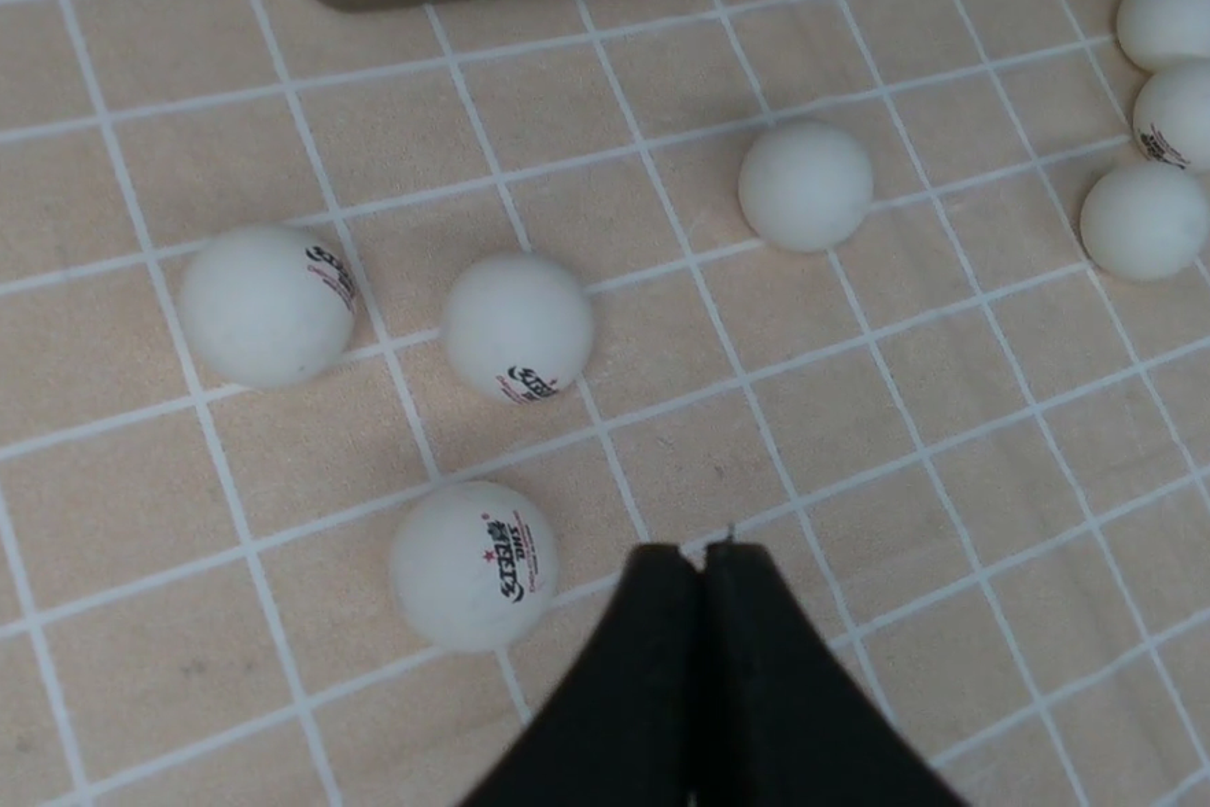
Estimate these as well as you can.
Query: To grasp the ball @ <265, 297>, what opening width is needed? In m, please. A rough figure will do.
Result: 0.04 m
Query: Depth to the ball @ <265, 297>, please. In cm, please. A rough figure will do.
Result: 29 cm
